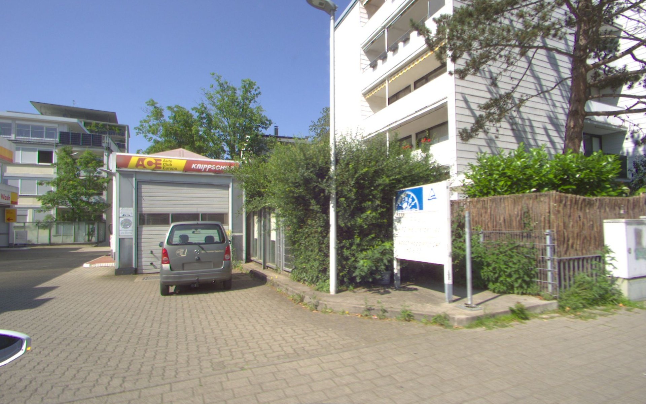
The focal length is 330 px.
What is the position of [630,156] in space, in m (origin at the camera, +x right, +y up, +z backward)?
(16.07, 2.62, -17.29)

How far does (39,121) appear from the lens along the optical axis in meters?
33.1

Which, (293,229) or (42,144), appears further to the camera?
(42,144)

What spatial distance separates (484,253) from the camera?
616cm

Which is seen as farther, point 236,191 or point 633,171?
point 633,171

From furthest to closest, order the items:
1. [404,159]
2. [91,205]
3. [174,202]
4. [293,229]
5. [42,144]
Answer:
[42,144], [91,205], [174,202], [293,229], [404,159]

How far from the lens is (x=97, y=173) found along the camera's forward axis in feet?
108

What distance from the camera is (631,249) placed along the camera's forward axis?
563cm

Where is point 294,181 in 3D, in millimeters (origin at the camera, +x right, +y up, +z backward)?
(-568, 489, -6397)

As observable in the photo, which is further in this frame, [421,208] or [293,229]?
[293,229]

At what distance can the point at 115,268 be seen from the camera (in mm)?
11829

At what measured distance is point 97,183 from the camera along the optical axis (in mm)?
29817

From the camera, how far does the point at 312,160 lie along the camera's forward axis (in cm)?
625

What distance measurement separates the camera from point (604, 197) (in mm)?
6708

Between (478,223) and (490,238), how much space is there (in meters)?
0.46

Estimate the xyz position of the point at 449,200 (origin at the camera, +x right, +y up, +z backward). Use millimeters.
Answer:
(2048, 123, -5362)

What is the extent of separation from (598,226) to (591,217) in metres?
0.35

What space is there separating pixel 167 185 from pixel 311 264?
23.5 ft

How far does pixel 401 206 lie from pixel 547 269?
2.62 metres

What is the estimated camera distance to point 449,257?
5.29 metres

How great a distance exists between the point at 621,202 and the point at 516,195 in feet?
7.11

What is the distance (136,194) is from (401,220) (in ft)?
30.0

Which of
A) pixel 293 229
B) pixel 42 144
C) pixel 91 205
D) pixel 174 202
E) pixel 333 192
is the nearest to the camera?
pixel 333 192
